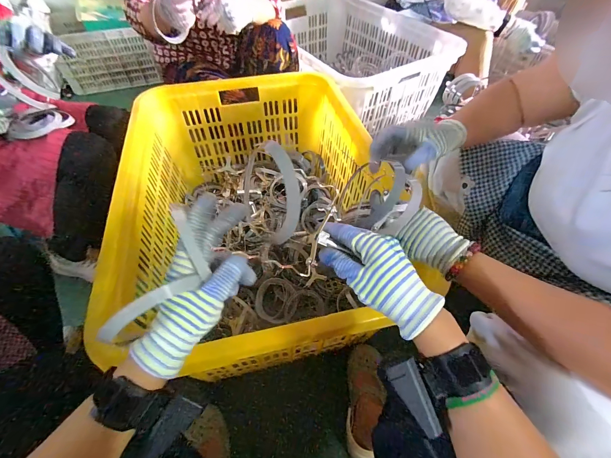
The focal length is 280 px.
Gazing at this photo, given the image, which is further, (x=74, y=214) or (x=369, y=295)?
(x=74, y=214)

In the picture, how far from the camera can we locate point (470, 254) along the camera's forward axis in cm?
37.5

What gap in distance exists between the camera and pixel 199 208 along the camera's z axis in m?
0.28

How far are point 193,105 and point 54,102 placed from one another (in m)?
0.37

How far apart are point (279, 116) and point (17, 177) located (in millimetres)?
740

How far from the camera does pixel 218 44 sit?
1.08 m

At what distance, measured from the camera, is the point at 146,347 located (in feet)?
0.88

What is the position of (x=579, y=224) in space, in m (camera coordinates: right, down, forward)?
(0.397, -0.006, 0.413)

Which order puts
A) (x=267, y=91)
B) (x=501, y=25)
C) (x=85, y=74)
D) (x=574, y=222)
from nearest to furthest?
1. (x=574, y=222)
2. (x=267, y=91)
3. (x=501, y=25)
4. (x=85, y=74)

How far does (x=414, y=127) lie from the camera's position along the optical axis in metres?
0.45

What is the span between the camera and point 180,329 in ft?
0.88

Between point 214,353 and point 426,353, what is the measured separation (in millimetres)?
288

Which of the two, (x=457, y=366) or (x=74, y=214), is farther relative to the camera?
(x=74, y=214)

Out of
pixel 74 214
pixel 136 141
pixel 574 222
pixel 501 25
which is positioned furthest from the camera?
pixel 501 25

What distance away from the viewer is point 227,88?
932 millimetres

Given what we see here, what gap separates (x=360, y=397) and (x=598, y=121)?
682 mm

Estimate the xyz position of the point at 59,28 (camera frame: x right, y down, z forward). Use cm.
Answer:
(-143.0, -116.8, 165.3)

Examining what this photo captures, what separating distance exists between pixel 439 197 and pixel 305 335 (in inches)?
19.11

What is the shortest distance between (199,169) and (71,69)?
1.13 meters

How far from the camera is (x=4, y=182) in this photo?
0.70 meters

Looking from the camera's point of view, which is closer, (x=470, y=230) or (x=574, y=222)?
(x=574, y=222)

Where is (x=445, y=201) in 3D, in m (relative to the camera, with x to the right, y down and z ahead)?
(0.337, -0.065, 0.684)

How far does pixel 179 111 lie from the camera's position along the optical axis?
2.958 ft
